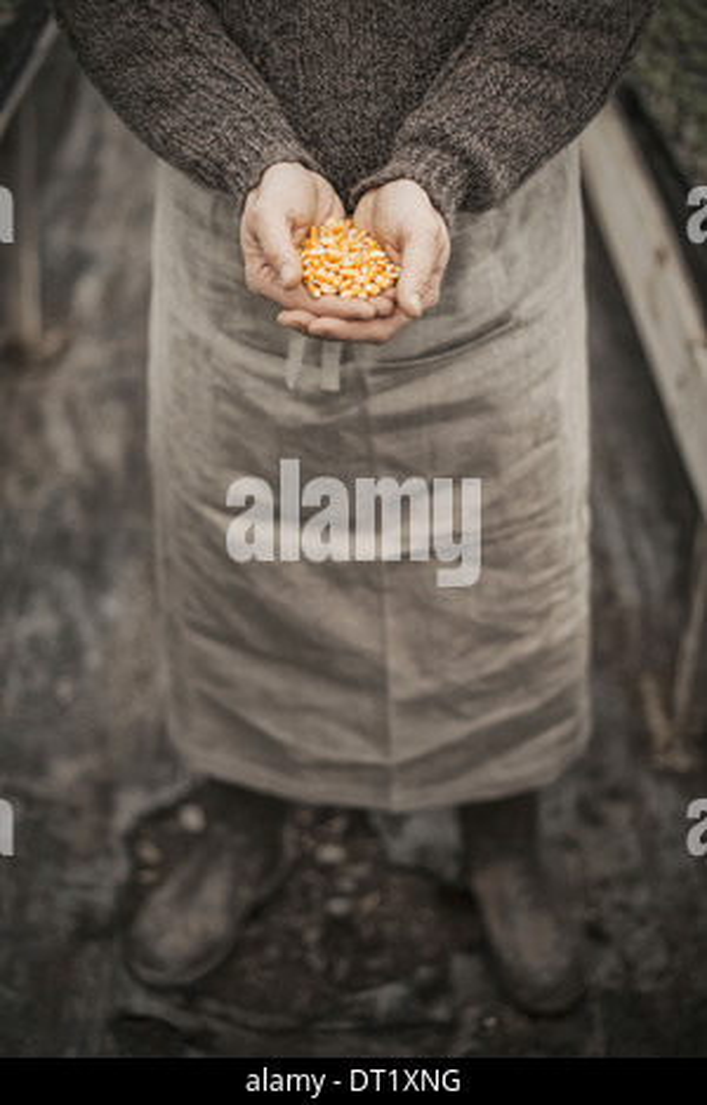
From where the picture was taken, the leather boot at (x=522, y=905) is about 7 feet away.
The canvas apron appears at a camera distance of 6 feet.
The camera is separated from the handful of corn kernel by 6 feet.
